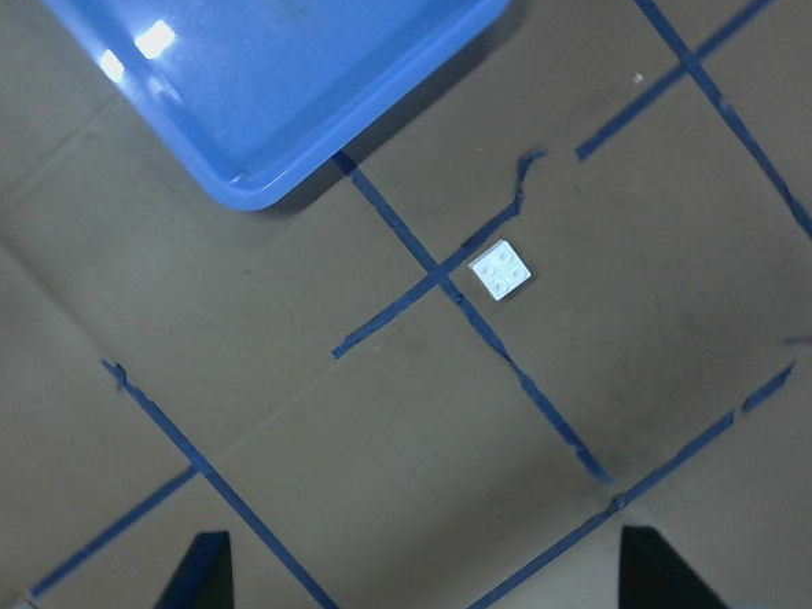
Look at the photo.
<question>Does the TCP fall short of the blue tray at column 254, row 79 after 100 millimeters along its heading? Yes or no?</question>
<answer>Yes</answer>
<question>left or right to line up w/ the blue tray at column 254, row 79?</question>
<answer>Left, that's it.</answer>
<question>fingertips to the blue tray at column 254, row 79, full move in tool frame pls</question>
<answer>Move the gripper 101 millimeters left, 200 millimeters up and 322 millimeters forward.</answer>
